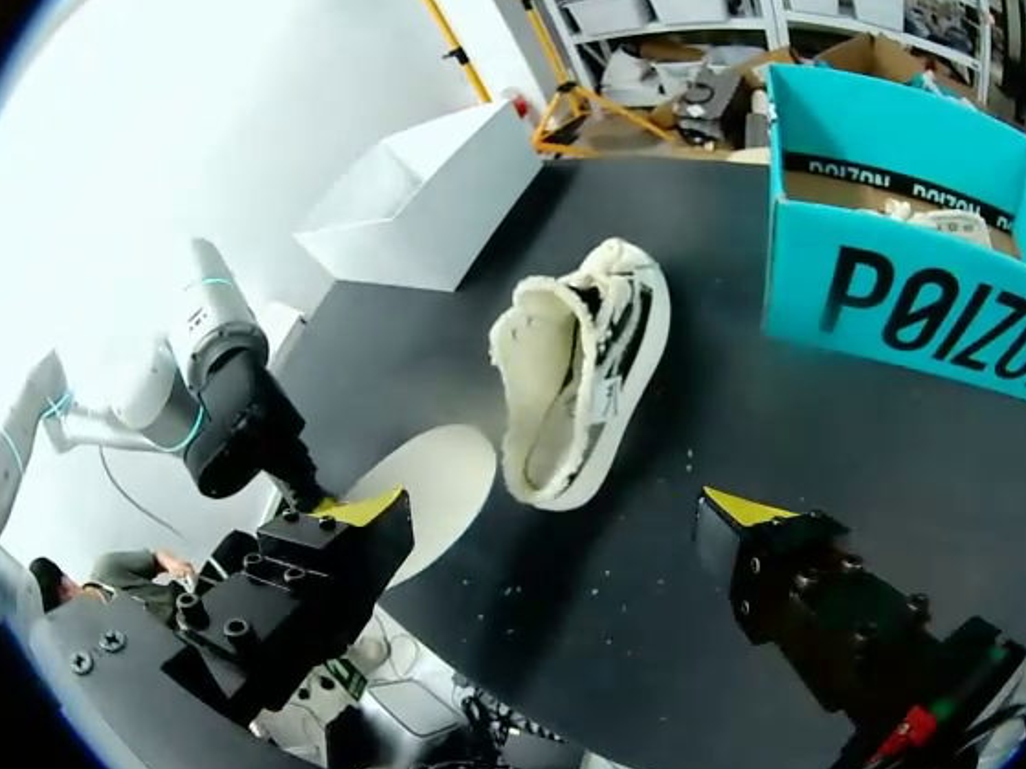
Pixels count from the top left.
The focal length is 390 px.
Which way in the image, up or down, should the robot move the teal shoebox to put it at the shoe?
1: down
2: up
1: down
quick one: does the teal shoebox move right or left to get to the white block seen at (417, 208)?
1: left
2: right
1: left
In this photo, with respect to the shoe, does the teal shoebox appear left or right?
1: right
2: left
1: right
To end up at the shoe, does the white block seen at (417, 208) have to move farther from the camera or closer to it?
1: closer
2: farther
1: closer
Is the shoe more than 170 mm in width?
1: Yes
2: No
2: No
